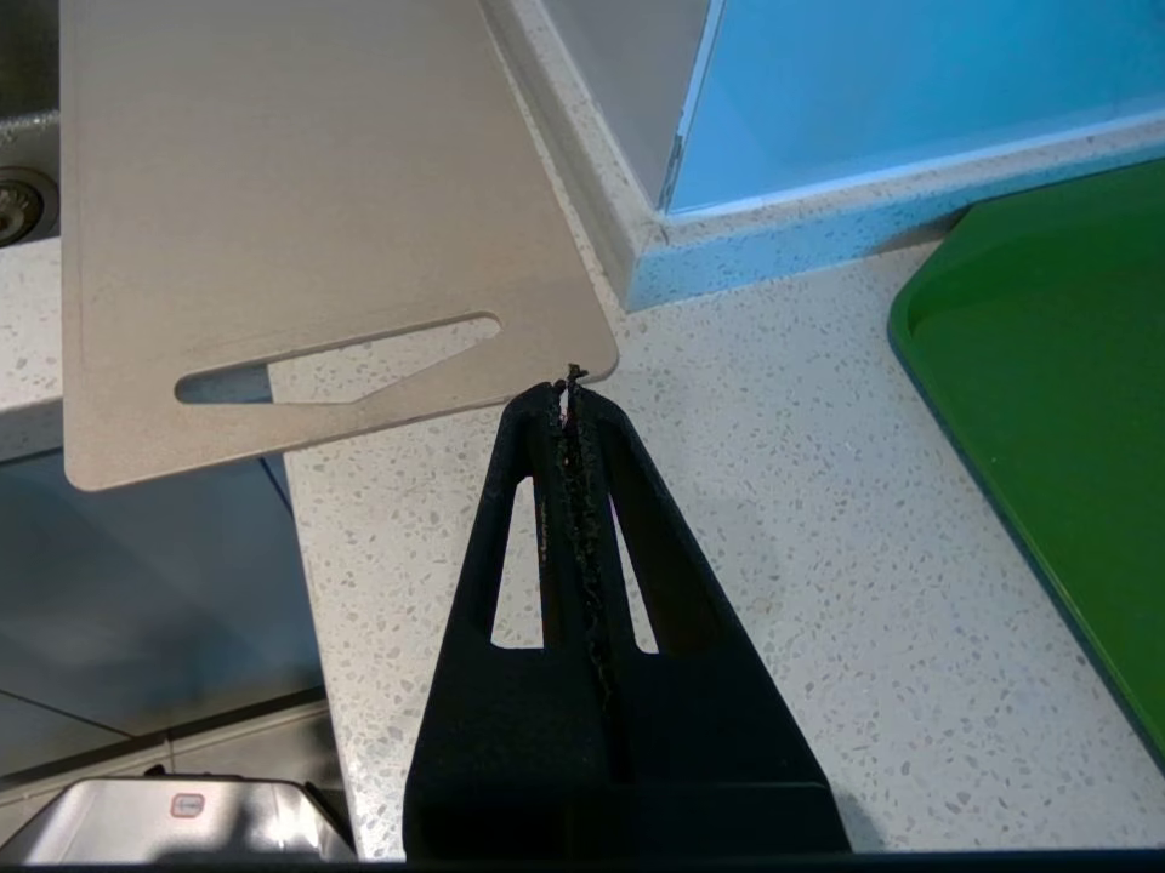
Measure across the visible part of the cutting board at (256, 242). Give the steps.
True size: about 27.5 cm
Edges: (63, 244), (572, 240)
Apparent size = sqrt((572 - 63)^2 + (244 - 240)^2) = 509 px
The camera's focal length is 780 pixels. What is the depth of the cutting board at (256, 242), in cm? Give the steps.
Depth = focal length * true size / apparent size = 780 * 27.5 / 509 = 42.1 cm
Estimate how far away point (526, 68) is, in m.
0.442
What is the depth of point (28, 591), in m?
0.588
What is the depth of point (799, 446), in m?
0.363
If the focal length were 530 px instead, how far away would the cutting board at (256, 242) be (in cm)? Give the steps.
Depth = focal length * true size / apparent size = 530 * 27.5 / 509 = 28.6 cm
